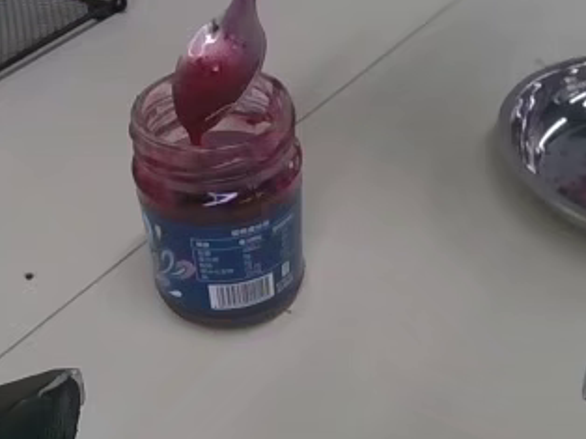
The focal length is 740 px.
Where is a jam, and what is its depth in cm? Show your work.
Position in the image: (221, 200)
Edges: (141, 203), (299, 198)
Size in the image = sqrt((299 - 141)^2 + (203 - 198)^2) = 158 px
True size: about 5.2 cm
Distance = focal length * true size / size in the image = 740 * 5.2 / 158 = 24.4 cm
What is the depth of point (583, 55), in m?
0.404
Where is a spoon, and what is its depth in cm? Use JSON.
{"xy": [221, 62], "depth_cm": 22.0}
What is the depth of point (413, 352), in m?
0.267
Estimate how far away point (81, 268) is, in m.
0.305
